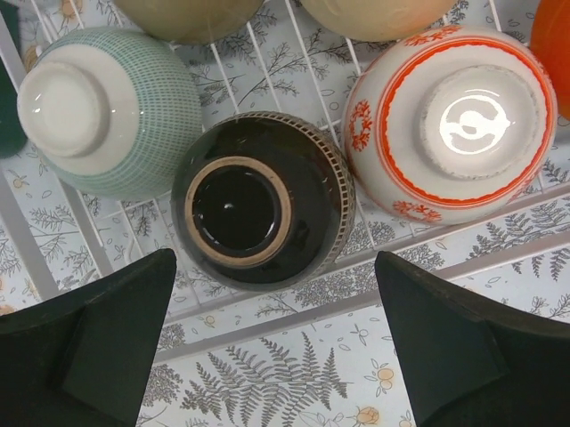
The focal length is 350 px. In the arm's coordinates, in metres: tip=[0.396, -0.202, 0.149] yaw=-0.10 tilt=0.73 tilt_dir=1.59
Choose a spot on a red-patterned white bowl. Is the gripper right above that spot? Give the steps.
Red-patterned white bowl: at (450, 116)
Going straight down, the gripper lands at: (279, 248)
Offset right in the image ≈ 0.073 m
Offset up in the image ≈ 0.062 m
Image right, in the arm's axes = (cos(yaw), sin(yaw)) = (cos(-0.10), sin(-0.10)) = (0.995, -0.100)
Image up, in the arm's axes = (-sin(yaw), cos(yaw)) = (0.100, 0.995)
Move = offset right * image right + offset up * image up = 0.073 * (0.995, -0.100) + 0.062 * (0.100, 0.995) = (0.079, 0.054) m
Target = tip + move = (0.396, -0.202) + (0.079, 0.054) = (0.475, -0.148) m
Distance to move = sqrt(0.079^2 + 0.054^2) = 0.096 m
Lined up (within 0.02 m)? 0.096 >= 0.02, so no
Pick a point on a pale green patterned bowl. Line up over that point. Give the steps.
Pale green patterned bowl: at (109, 110)
Going straight down, the gripper lands at: (279, 248)
Offset right in the image ≈ -0.092 m
Offset up in the image ≈ 0.068 m
Image right, in the arm's axes = (cos(yaw), sin(yaw)) = (cos(-0.10), sin(-0.10)) = (0.995, -0.100)
Image up, in the arm's axes = (-sin(yaw), cos(yaw)) = (0.100, 0.995)
Move = offset right * image right + offset up * image up = -0.092 * (0.995, -0.100) + 0.068 * (0.100, 0.995) = (-0.085, 0.077) m
Target = tip + move = (0.396, -0.202) + (-0.085, 0.077) = (0.311, -0.125) m
Distance to move = sqrt((-0.085)^2 + 0.077^2) = 0.115 m
Lined up before the move (within 0.02 m)? 0.115 >= 0.02, so no
